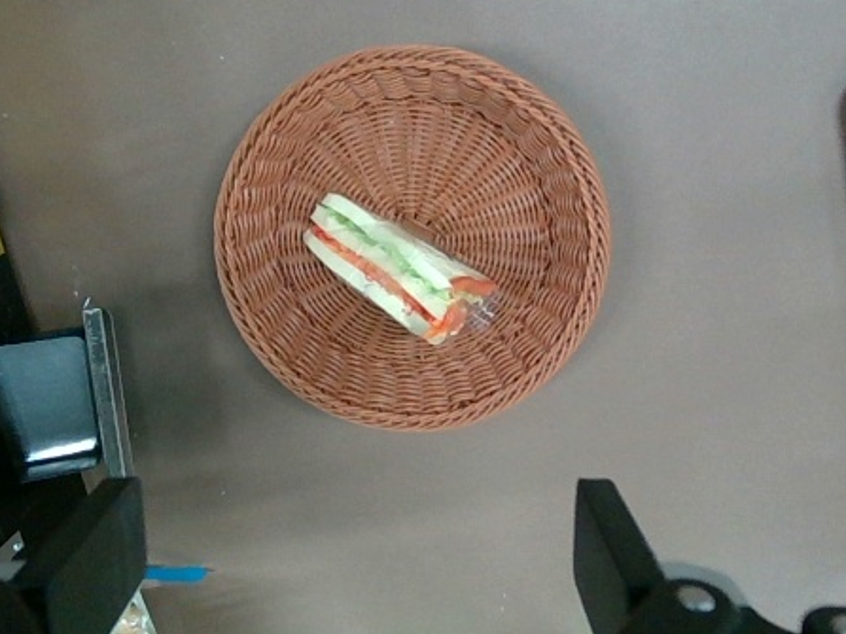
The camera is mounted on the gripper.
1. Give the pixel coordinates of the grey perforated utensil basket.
I can't see the grey perforated utensil basket here.
